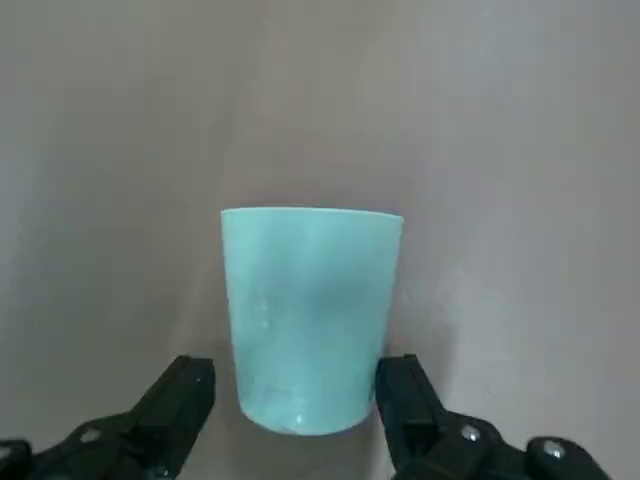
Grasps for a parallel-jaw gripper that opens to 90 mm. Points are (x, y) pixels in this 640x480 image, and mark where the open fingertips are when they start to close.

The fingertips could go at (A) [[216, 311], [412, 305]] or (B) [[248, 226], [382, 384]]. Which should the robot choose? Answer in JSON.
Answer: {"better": "A", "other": "finger_hits_object"}

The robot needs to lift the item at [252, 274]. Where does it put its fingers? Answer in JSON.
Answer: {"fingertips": [[206, 313], [413, 323]]}

